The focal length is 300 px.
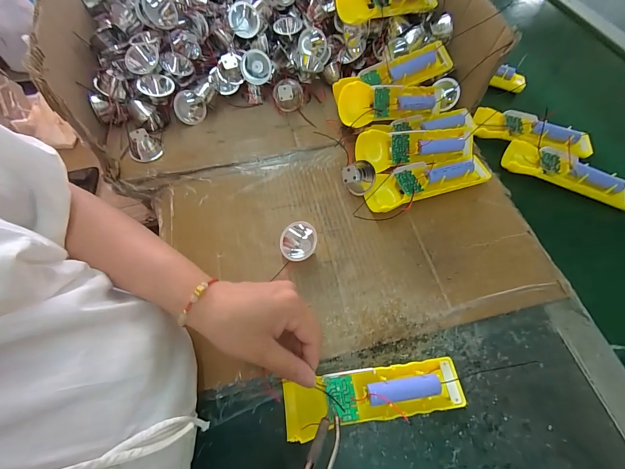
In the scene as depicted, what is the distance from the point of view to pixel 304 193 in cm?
38.3

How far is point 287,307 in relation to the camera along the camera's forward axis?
23.6 cm

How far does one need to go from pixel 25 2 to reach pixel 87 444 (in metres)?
1.471

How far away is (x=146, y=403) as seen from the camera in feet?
0.653

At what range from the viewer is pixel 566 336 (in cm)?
29.6

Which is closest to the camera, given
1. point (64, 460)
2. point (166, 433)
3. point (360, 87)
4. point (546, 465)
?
point (64, 460)

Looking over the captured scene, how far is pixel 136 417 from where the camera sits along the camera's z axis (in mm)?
189

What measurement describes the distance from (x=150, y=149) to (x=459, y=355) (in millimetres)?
428

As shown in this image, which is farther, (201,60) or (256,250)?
(201,60)

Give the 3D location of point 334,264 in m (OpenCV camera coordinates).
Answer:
(0.025, 0.035, 0.343)

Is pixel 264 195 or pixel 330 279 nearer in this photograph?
pixel 330 279

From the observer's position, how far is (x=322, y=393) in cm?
26.0

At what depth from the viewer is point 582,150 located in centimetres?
39.4

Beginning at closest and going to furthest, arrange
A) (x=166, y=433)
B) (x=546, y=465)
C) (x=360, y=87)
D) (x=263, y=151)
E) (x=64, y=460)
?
1. (x=64, y=460)
2. (x=166, y=433)
3. (x=546, y=465)
4. (x=360, y=87)
5. (x=263, y=151)

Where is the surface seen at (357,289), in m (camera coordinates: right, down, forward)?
(0.049, 0.060, 0.328)

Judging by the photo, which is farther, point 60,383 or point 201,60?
point 201,60

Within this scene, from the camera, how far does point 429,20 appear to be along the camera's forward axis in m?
0.405

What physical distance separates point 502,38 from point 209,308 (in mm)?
416

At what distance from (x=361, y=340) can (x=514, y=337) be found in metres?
0.154

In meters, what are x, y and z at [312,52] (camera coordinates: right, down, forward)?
(0.000, -0.268, 0.440)

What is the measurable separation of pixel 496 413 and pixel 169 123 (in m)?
0.499

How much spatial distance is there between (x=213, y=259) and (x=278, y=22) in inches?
13.96

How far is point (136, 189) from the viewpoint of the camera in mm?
376
